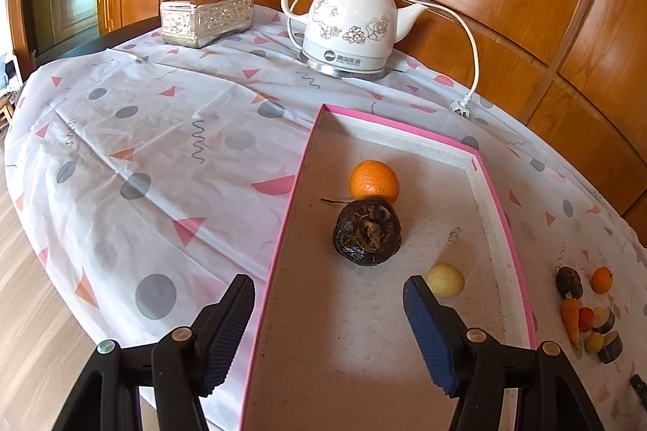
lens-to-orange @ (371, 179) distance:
20 centimeters
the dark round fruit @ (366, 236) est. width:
5 centimeters
